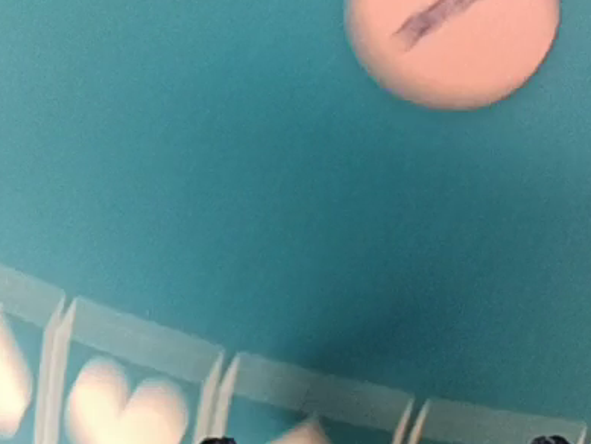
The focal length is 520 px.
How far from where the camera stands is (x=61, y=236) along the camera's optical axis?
12.6cm

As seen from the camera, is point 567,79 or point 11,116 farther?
point 11,116

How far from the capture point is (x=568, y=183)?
0.358 feet

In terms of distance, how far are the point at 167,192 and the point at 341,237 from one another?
43 mm

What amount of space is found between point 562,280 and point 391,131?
0.176ft

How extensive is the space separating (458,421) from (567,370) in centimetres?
2.9

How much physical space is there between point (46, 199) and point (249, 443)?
3.17 inches

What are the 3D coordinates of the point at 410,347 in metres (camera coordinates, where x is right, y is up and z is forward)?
(0.026, -0.029, 0.113)

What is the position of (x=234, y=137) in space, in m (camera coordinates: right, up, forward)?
(-0.015, 0.020, 0.121)

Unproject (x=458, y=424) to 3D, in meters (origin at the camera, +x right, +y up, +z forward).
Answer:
(0.037, -0.048, 0.110)

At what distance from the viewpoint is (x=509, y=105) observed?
0.112m

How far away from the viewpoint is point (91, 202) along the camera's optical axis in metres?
0.125

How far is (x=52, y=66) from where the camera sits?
5.09 inches

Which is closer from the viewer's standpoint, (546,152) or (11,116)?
(546,152)

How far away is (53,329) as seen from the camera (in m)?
0.126

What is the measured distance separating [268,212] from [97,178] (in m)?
0.046

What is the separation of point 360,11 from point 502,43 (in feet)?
0.116

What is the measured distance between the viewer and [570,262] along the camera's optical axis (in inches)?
4.27

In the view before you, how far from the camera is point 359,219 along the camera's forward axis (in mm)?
116

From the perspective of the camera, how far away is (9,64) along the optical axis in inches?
5.19
